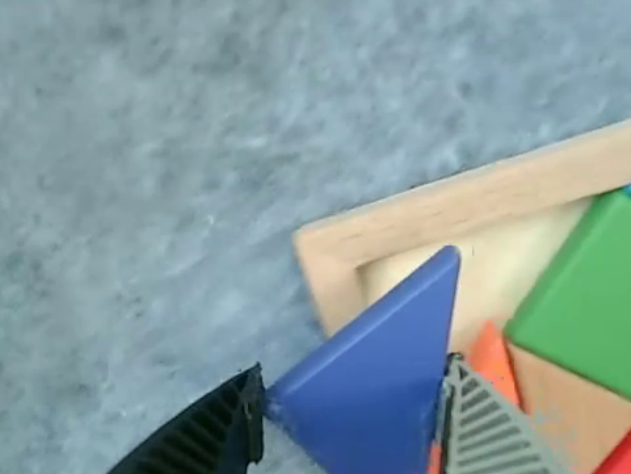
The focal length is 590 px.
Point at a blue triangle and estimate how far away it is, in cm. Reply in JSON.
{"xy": [358, 403], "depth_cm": 11.8}
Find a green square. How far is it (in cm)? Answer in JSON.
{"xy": [626, 301], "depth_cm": 12.0}
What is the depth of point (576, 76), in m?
0.113
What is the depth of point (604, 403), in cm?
13.0
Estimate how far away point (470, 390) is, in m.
0.113
